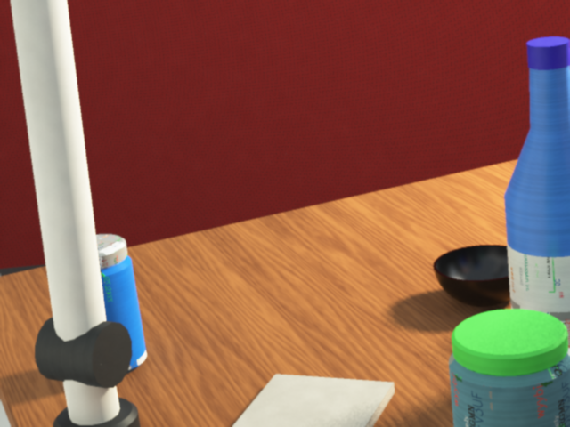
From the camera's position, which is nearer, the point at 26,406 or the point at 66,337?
the point at 66,337

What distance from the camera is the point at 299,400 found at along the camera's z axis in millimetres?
1134

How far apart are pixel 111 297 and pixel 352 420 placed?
0.26m

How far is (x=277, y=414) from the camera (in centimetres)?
111.4

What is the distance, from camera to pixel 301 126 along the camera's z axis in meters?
3.96

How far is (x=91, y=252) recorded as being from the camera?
41.21 inches

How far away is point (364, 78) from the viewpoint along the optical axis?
3.91 metres

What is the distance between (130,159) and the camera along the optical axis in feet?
13.17

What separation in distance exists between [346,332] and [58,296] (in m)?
0.33

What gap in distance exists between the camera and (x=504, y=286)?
126.1 centimetres

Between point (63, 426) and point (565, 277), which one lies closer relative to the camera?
point (565, 277)

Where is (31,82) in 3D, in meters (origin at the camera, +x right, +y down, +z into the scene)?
(-0.186, -0.096, 1.003)

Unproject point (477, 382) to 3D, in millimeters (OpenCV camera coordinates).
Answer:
(120, 106, 855)

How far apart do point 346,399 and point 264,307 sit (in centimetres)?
24.6

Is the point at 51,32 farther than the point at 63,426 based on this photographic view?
No

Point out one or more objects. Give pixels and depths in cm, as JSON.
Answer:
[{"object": "bowl", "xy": [475, 269], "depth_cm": 134.2}]

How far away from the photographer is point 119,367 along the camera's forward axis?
107.5 centimetres

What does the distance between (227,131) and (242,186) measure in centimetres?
17.4
